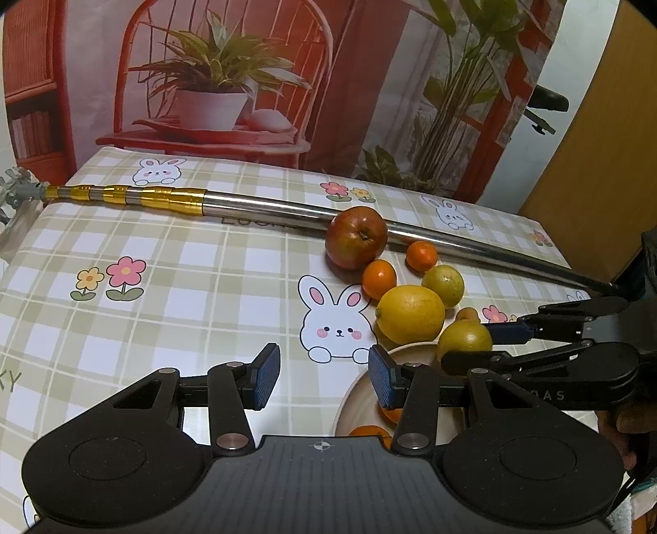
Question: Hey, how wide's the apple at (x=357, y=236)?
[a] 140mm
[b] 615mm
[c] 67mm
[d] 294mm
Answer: [c]

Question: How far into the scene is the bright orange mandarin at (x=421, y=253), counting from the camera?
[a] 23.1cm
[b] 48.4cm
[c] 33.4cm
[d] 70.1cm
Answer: [c]

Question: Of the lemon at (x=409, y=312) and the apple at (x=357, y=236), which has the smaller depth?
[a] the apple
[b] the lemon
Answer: [b]

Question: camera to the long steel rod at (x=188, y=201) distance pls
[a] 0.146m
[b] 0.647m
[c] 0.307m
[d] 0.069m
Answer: [c]

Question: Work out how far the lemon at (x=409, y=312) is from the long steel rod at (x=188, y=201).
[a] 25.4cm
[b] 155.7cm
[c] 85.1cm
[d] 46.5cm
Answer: [a]

